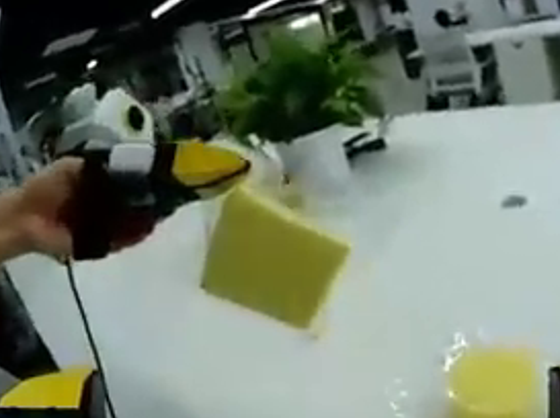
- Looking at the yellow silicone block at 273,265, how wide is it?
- 7.9 cm.
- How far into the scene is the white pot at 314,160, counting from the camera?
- 89.7 cm.
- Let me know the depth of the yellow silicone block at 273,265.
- 26.0 cm.
